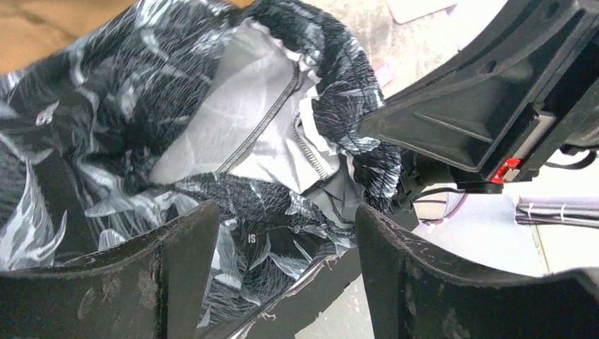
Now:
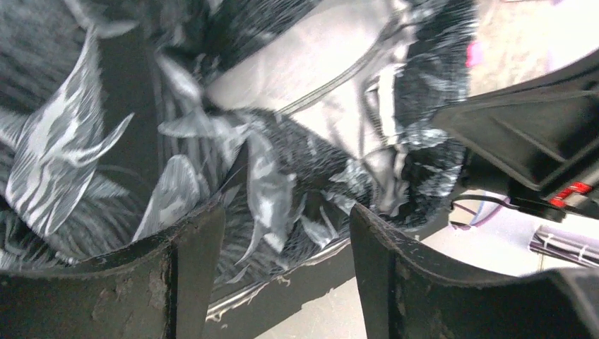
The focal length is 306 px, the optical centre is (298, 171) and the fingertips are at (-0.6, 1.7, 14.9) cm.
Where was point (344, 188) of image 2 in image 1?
[303, 218]
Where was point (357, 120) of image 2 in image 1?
[286, 159]
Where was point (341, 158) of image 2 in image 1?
[285, 192]
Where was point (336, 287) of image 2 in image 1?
[324, 310]
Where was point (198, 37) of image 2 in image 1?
[120, 139]
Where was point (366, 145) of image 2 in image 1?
[302, 182]
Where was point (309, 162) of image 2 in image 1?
[256, 205]
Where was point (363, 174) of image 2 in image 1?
[305, 200]
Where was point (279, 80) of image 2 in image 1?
[206, 148]
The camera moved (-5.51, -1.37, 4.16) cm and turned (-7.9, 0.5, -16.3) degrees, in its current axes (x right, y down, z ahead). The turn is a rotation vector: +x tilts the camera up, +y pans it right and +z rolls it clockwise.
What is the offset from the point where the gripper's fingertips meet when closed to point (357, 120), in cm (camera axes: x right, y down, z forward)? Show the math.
In image 1: (286, 159)
Lens distortion: small
Corrected for the turn = (286, 159) rotated by (7.9, -0.5, 16.3) degrees = (293, 113)
Shift in x = 293 − 357 = -64 px
Pixels from centre = 293 − 298 = -5 px
Depth = (focal length × move right − pixels from centre × move ahead) / shift = (306 × (-5.51) − (-5) × 4.16) / (-64) = (-1686.06 − (-20.8)) / (-64) = -1665.26 / (-64) = 26.0 cm
Right of the camera = (x − centre x) × depth / focal length = (357 − 298) × 26.0 / 306 = 5.0 cm
Down from the camera = (y − centre y) × depth / focal length = (120 − 171) × 26.0 / 306 = -4.3 cm
From the fingertips = (right, down, depth) − fingertips = (5.0, -4.3, 26.0) − (-0.6, 1.7, 14.9) = (5.6, -6.0, 11.1) cm
Between the fingers? no
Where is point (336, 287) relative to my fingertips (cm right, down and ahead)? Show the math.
In image 1: (324, 310)
Lens distortion: small
Corrected for the turn = (324, 310) rotated by (7.9, -0.5, 16.3) degrees = (288, 264)
Shift in x = 288 − 336 = -48 px
Pixels from centre = 288 − 298 = -10 px
Depth = (focal length × move right − pixels from centre × move ahead) / shift = (306 × (-5.51) − (-10) × 4.16) / (-48) = (-1686.06 − (-41.6)) / (-48) = -1644.46 / (-48) = 34.3 cm
Right of the camera ≈ 4.3 cm
Down from the camera ≈ 13.2 cm
From the fingertips = (right, down, depth) − fingertips = (4.3, 13.2, 34.3) − (-0.6, 1.7, 14.9) = (4.9, 11.5, 19.4) cm
Between the fingers? no
